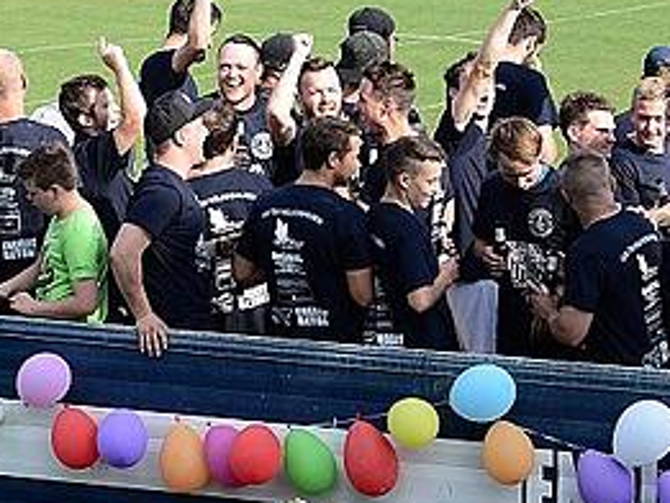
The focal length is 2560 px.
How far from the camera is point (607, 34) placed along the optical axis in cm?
3289

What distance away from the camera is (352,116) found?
430 inches

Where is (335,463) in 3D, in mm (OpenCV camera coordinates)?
(0, 660, 7948)

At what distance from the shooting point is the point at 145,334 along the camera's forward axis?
8.22 meters

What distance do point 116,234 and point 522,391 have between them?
90.7 inches

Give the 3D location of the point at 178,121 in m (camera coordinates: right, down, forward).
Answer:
(-0.56, -0.47, 9.22)

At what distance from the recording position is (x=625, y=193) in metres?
9.99

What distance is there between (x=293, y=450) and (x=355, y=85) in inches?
149

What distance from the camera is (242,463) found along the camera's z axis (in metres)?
8.02

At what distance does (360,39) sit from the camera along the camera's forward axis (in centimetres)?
1212

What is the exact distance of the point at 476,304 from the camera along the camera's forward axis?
29.9 ft

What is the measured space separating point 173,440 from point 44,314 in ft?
3.94

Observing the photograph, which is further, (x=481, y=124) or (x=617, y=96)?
(x=617, y=96)

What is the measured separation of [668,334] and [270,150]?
258 cm

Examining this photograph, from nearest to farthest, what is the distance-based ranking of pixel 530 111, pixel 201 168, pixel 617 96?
1. pixel 201 168
2. pixel 530 111
3. pixel 617 96

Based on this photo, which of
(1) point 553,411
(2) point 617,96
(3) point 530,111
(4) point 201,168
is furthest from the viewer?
(2) point 617,96

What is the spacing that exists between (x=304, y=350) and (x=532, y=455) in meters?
0.81

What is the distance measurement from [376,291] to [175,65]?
3474mm

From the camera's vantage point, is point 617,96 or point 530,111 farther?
point 617,96

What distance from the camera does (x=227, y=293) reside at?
923 centimetres

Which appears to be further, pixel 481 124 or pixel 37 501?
pixel 481 124

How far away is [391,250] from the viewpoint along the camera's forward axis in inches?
348

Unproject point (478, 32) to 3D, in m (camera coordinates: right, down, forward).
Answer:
(1.89, -2.89, 33.75)
